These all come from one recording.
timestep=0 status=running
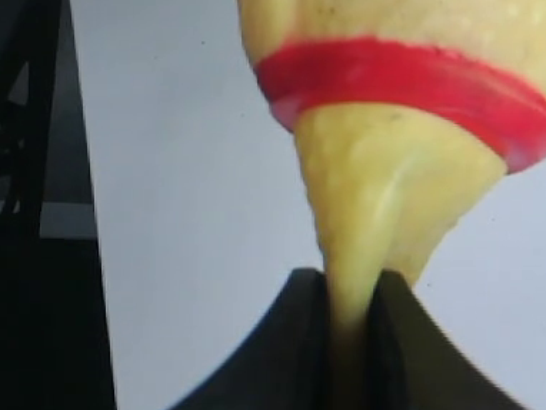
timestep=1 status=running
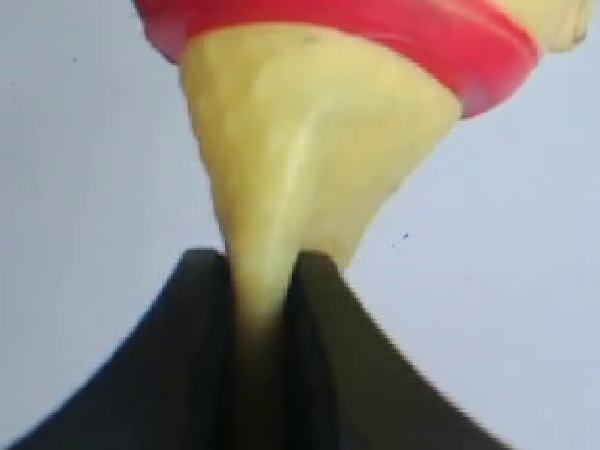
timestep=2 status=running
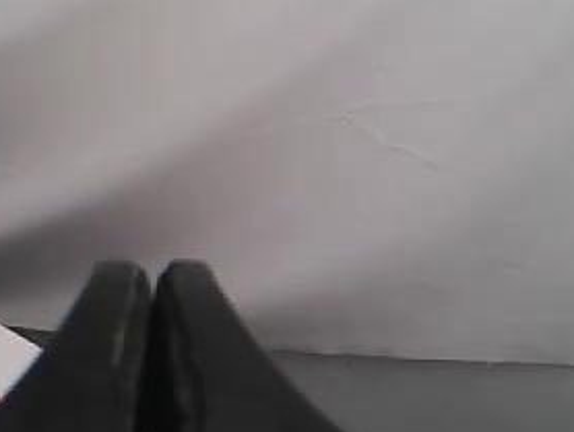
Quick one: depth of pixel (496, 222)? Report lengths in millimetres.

880 mm

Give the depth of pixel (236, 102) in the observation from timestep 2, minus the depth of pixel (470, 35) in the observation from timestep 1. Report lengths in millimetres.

823 mm

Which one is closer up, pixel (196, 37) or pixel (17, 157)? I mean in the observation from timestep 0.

pixel (196, 37)

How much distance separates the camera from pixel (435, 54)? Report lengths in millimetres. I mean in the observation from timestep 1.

114 mm

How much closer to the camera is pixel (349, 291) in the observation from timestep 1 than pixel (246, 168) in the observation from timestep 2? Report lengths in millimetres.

843 mm

